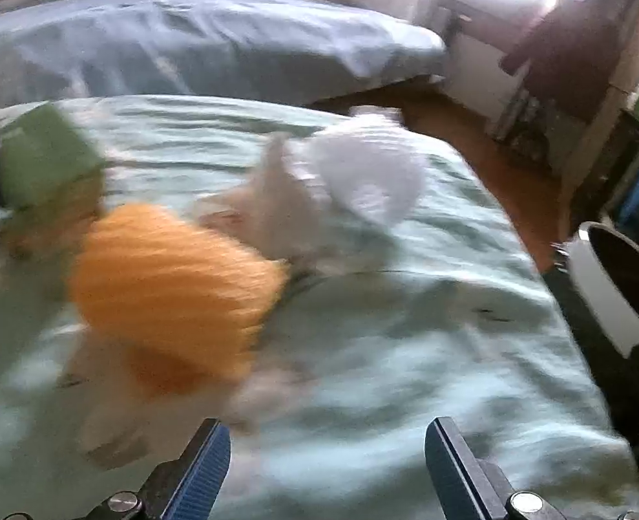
Input: Depth of the point at x=377, y=22 from the viewer? Give it in cm. A rough figure will do. Answer in a sentence.
Output: Measured from the camera, the point at x=377, y=22 is 114 centimeters away.
Input: Depth of the point at x=262, y=224 from the viewer? Give it in cm. A rough figure will do. Answer in a sentence.
Output: Measured from the camera, the point at x=262, y=224 is 19 centimeters away.
Input: Depth of the point at x=495, y=121 from the viewer? Give it in cm. A rough figure will do. Answer in a sentence.
Output: Measured from the camera, the point at x=495, y=121 is 225 centimeters away.
Input: Depth of the point at x=204, y=414 from the viewer? Give it in cm. A rough figure will do. Answer in a sentence.
Output: Measured from the camera, the point at x=204, y=414 is 15 centimeters away.
Input: Depth of the point at x=38, y=295 from the viewer? Give it in cm. A rough figure will do. Answer in a sentence.
Output: Measured from the camera, the point at x=38, y=295 is 17 centimeters away.
Input: Depth of the point at x=494, y=303 from the viewer? Give it in cm. A rough figure will do. Answer in a sentence.
Output: Measured from the camera, the point at x=494, y=303 is 24 centimeters away.
Input: Please tell me the depth of the point at x=8, y=172 as seen from the camera. Give it in cm. A rough figure will do. Answer in a sentence.
Output: The distance from the camera to the point at x=8, y=172 comes out to 12 centimeters.
Input: The point at x=495, y=121 to the point at x=8, y=172, how far? Give it in cm. A rough figure will do. Answer in a sentence.
Output: Going straight from the point at x=495, y=121 to the point at x=8, y=172 covers 260 centimeters.
